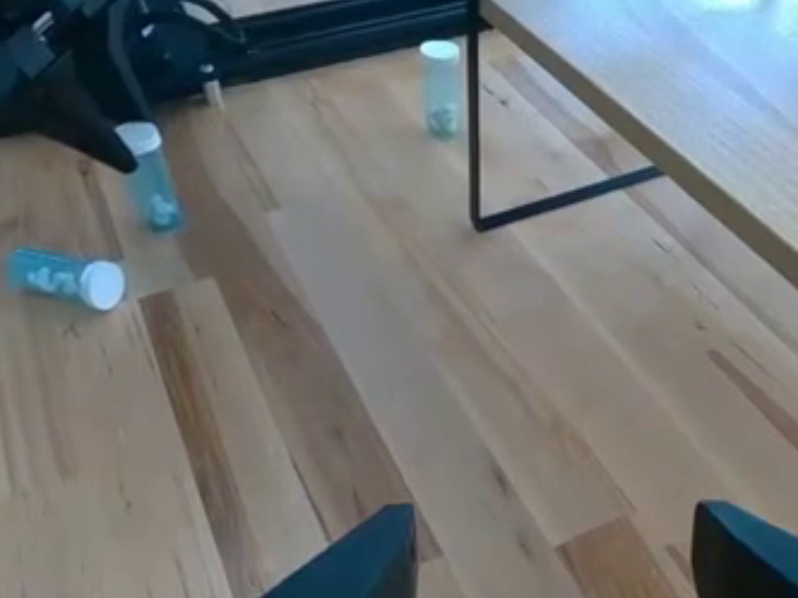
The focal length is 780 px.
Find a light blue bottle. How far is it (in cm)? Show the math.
Pixel: (49, 274)
Edge pixels: (9, 267), (124, 290)
Size in the image = sqrt((124 - 9)^2 + (290 - 267)^2) = 117 px
True size: about 7.0 cm
Depth = focal length * true size / size in the image = 780 * 7.0 / 117 = 46.7 cm
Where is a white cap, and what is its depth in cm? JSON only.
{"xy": [102, 282], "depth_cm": 43.3}
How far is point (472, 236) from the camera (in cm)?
48.9
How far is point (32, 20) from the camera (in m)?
0.38
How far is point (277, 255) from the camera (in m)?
0.47
